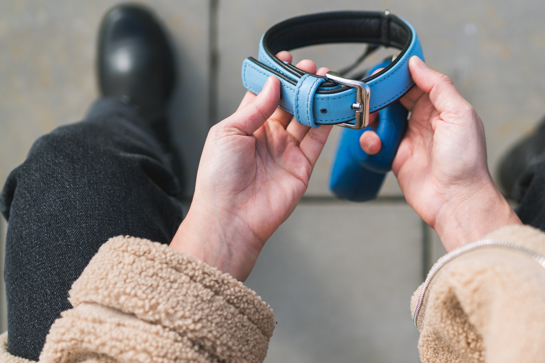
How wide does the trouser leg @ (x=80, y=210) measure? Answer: 6.4 inches
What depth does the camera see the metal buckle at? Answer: 17.9 inches
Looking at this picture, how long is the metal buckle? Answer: 2.2 inches
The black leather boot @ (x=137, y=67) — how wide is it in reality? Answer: 4.5 inches
